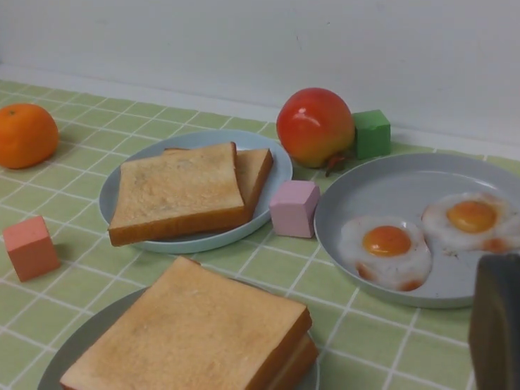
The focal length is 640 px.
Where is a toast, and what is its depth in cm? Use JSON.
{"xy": [180, 193], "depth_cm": 57.0}
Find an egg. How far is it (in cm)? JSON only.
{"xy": [383, 247], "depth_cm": 51.2}
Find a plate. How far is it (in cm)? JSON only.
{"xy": [390, 187], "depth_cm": 59.0}
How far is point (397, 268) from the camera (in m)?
0.494
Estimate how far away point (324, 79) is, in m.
0.709
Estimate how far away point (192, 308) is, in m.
0.428
